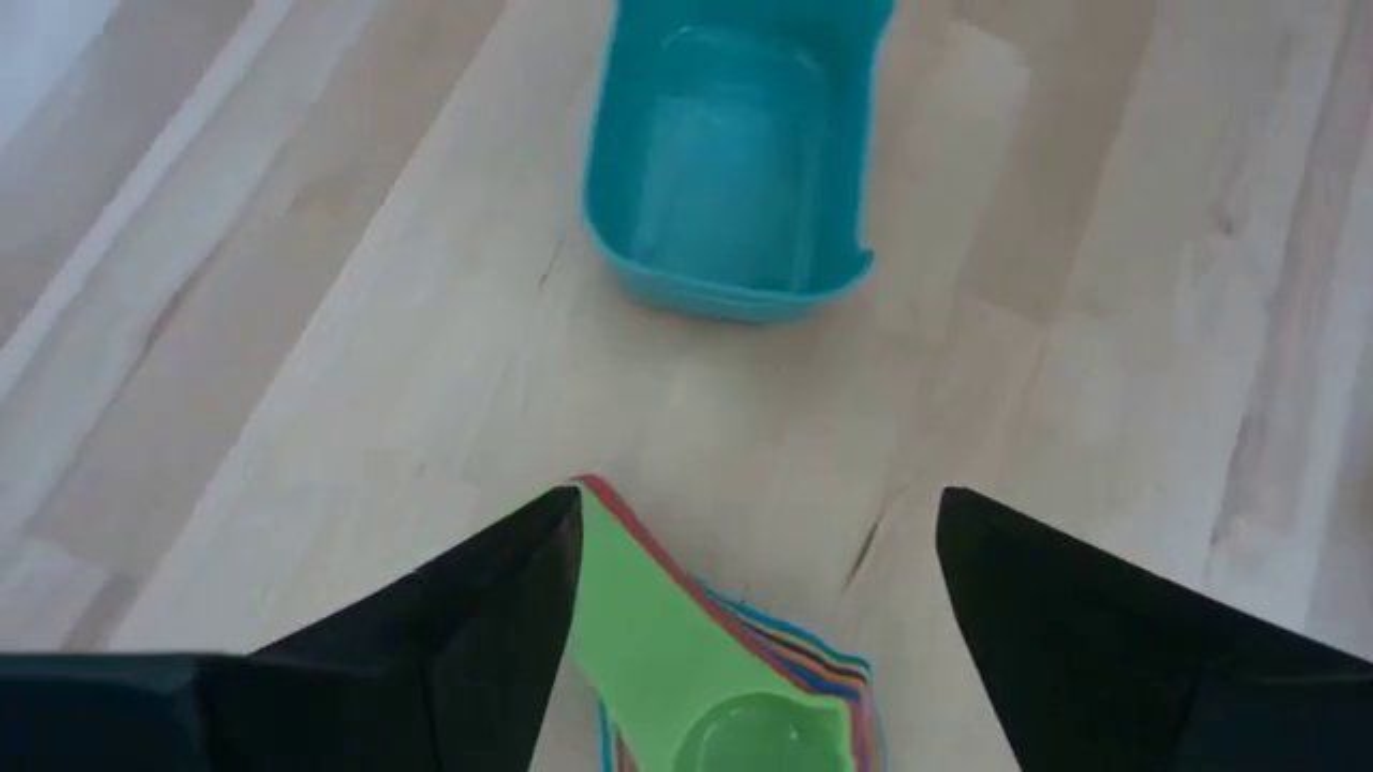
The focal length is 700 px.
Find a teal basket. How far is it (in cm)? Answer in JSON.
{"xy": [726, 161], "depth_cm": 30.6}
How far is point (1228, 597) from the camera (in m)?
0.289
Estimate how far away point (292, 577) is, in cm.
25.4
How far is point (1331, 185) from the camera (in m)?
0.337
